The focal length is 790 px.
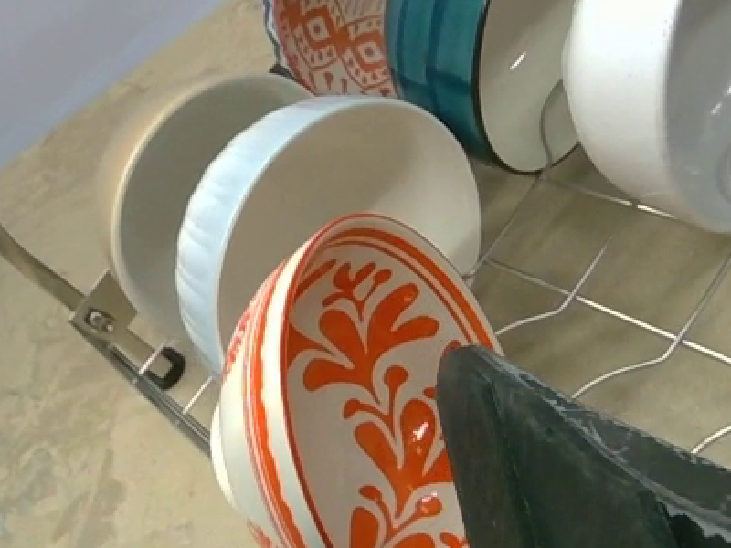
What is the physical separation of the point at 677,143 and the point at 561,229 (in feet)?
0.370

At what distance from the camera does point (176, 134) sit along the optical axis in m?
0.290

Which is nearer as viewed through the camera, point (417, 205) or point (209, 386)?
point (417, 205)

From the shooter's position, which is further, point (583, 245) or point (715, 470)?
point (583, 245)

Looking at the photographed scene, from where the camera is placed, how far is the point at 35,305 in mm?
507

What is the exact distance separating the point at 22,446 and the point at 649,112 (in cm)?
37.2

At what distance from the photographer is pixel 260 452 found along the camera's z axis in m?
0.182

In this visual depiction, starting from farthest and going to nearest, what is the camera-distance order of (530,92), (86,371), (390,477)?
(86,371) > (530,92) > (390,477)

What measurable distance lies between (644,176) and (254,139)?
123 mm

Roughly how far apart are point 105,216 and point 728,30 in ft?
0.745

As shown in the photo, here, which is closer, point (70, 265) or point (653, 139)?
point (653, 139)

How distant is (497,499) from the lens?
13.1 centimetres

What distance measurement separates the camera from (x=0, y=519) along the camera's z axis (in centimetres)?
41.1

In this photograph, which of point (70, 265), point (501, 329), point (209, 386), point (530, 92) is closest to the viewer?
point (530, 92)

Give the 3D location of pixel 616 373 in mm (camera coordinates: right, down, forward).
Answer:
(92, 37, 311)

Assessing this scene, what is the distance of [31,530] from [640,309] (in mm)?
314

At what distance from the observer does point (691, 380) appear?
30.0 cm

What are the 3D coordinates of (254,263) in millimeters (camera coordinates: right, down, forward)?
(-36, -3, 251)

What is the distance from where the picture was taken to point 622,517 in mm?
91

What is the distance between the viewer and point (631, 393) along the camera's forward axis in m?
0.306

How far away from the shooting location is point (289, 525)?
0.581 ft

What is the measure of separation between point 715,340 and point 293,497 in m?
0.194

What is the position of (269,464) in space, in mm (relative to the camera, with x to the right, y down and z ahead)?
(-22, 43, 179)
